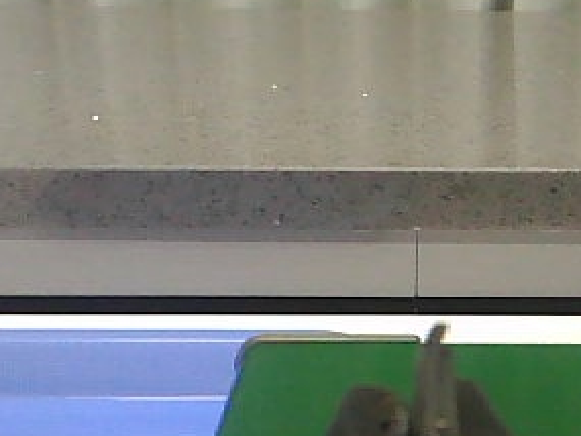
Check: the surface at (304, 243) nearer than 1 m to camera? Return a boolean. true
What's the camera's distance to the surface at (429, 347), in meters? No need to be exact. around 0.13 m
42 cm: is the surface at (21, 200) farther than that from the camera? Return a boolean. true
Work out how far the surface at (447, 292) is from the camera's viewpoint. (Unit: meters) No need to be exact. around 0.62 m
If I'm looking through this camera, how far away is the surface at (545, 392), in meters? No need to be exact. around 0.40 m
